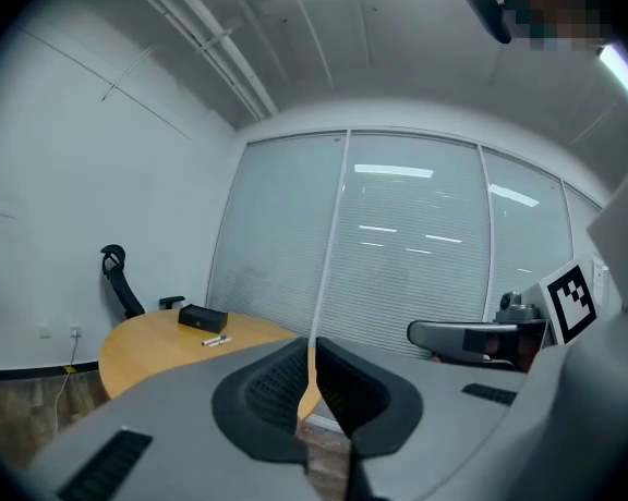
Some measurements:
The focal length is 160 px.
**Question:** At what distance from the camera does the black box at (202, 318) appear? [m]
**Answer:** I'd estimate 0.769 metres.

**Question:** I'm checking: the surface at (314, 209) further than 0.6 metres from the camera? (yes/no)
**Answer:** yes

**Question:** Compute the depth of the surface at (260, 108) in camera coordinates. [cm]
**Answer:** The camera is 153.1 centimetres from the surface at (260, 108).

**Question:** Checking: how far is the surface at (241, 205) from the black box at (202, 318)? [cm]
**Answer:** Somewhere around 112.4 centimetres.

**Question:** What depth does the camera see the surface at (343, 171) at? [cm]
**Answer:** 124.4 centimetres or so.

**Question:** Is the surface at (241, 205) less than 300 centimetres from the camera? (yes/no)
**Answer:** yes

